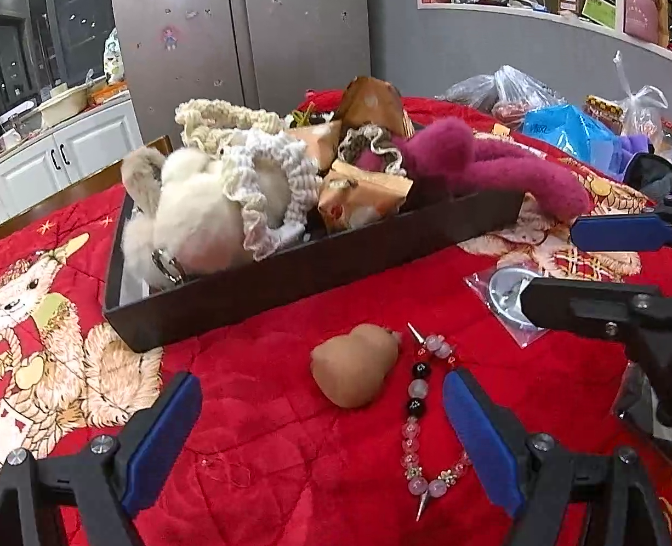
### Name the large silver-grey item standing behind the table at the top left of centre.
It is a refrigerator.

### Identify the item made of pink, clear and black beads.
It is a beaded bracelet or string of beads.

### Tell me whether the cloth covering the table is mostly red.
Yes, the cloth is mostly red.

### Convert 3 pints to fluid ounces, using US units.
Three US pints equal 48 US fluid ounces.

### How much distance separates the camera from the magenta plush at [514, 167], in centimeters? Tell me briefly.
21 cm, roughly.

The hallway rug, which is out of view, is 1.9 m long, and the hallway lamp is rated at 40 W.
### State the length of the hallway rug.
The hallway rug is 1.9 m long.

